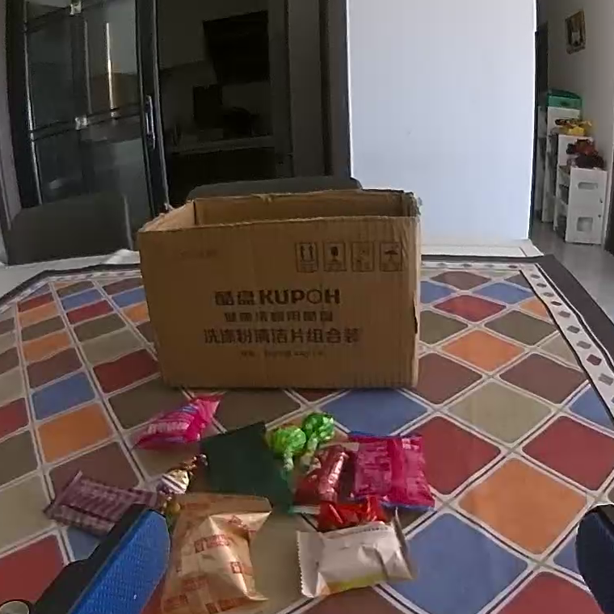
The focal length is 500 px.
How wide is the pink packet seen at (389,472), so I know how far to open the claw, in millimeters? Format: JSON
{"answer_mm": 46}

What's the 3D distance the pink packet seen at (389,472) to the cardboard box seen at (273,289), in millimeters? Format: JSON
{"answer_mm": 169}

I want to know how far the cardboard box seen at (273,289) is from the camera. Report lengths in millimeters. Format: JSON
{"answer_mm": 381}

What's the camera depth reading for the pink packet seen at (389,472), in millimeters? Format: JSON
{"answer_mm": 312}

